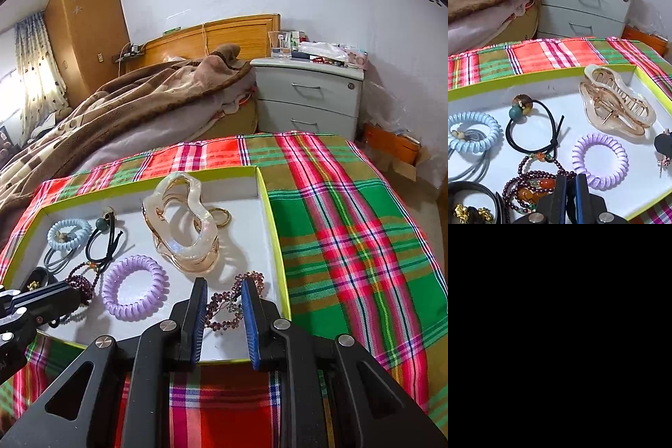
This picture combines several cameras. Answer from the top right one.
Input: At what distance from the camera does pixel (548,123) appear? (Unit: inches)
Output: Approximately 7.2 inches.
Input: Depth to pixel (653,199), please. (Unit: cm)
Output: Around 14.0 centimeters.
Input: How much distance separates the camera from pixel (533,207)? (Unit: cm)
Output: The camera is 12.3 centimeters from pixel (533,207).
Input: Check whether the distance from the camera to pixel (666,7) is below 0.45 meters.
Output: no
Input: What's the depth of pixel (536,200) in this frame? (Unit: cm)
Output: It's about 12.6 centimeters away.
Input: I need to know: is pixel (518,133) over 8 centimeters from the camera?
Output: yes
